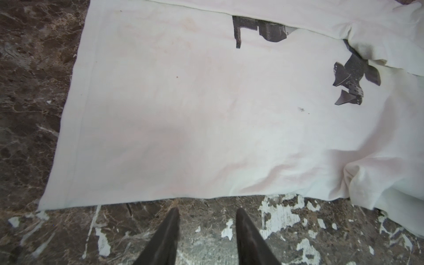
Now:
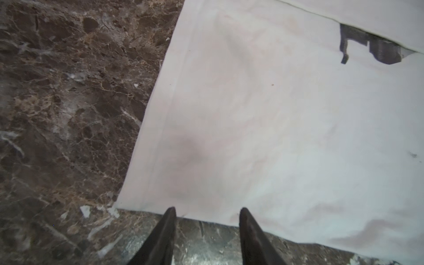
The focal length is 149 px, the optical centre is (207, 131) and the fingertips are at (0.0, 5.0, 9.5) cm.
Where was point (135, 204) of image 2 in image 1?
[59, 203]
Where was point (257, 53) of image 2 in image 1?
[160, 53]
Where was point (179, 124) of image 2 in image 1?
[96, 127]
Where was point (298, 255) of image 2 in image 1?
[218, 209]
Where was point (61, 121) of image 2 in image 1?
out of view
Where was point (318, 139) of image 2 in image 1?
[223, 112]
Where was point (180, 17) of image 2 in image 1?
[83, 34]
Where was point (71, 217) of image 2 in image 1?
[1, 230]
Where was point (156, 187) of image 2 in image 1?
[80, 185]
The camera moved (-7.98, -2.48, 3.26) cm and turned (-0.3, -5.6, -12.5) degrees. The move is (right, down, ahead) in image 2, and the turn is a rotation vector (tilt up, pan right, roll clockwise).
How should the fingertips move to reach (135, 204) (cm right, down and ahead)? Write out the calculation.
Same point in image 1: (59, 203)
Lens distortion: small
With the camera's turn undone = (59, 203) rotated by (0.3, 5.6, 12.5) degrees = (75, 167)
Shift in x = 75 − 135 = -60 px
Pixels from centre = 75 − 207 = -132 px
Depth = (focal length × move right − pixels from centre × move ahead) ÷ shift = (149 × (-7.98) − (-132) × 3.26) ÷ (-60) = (-1189.02 − (-430.32)) ÷ (-60) = -758.7 ÷ (-60) = 12.6 cm
Right of the camera ≈ -6.1 cm
Down from the camera ≈ 5.8 cm
Offset = (right, down, depth) − fingertips = (-6.1, 5.8, 12.6) − (0.0, 5.0, 9.5) = (-6.1, 0.8, 3.1) cm
Would the fingertips close on that exact spot? no
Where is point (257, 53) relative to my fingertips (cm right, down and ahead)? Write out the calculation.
Same point in image 1: (160, 53)
Lens distortion: small
With the camera's turn undone = (160, 53) rotated by (0.3, 5.6, 12.5) degrees = (193, 47)
Shift in x = 193 − 257 = -64 px
Pixels from centre = 193 − 207 = -14 px
Depth = (focal length × move right − pixels from centre × move ahead) ÷ shift = (149 × (-7.98) − (-14) × 3.26) ÷ (-64) = (-1189.02 − (-45.64)) ÷ (-64) = -1143.38 ÷ (-64) = 17.9 cm
Right of the camera ≈ 6.1 cm
Down from the camera ≈ -8.8 cm
Offset = (right, down, depth) − fingertips = (6.1, -8.8, 17.9) − (0.0, 5.0, 9.5) = (6.1, -13.8, 8.4) cm
Would the fingertips close on that exact spot? no
